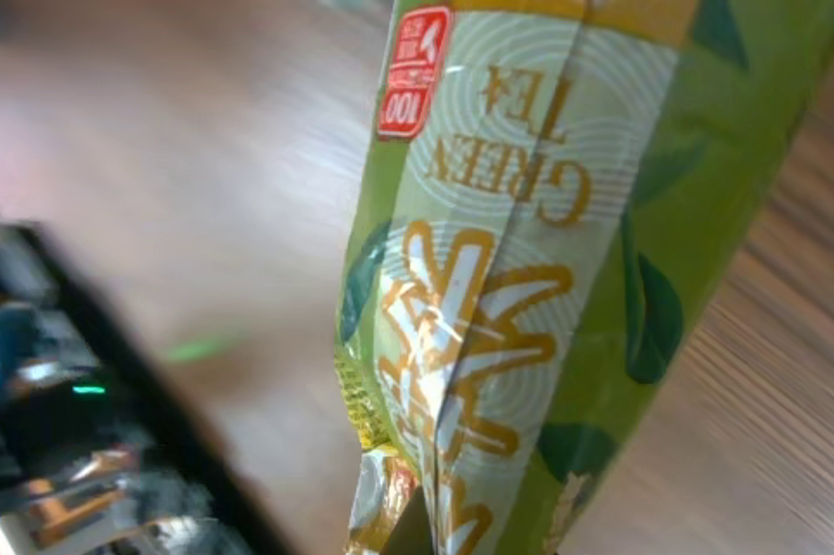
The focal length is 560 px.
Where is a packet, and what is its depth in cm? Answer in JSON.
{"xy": [585, 121], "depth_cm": 6.5}
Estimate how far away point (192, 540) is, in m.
0.412
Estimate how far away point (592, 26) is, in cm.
6.4
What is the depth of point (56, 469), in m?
0.372
